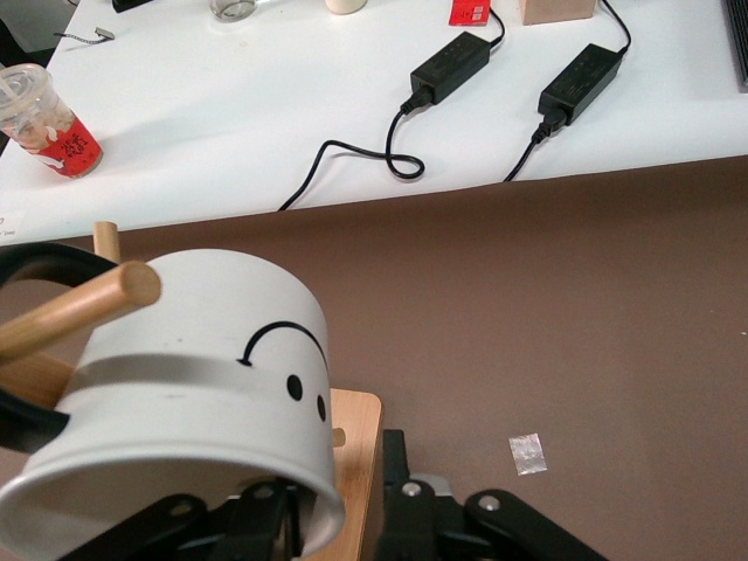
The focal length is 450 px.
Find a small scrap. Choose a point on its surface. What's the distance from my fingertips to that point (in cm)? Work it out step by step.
Where the fingertips would meet: at (349, 456), depth ~ 16.4 cm
Small scrap: at (526, 454), depth ~ 37.2 cm
Forward = object depth - fingertip depth = 37.2 - 16.4 = 20.8 cm
Right of the fingertips ~ 13.3 cm
Down from the fingertips ~ 7.7 cm
Straight-line distance = sqrt(forward**2 + right**2 + down**2) = sqrt(20.8**2 + 13.3**2 + 7.7**2) = 25.9 cm
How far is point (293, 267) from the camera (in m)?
0.496
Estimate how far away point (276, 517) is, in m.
0.108
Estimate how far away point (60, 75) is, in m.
0.763
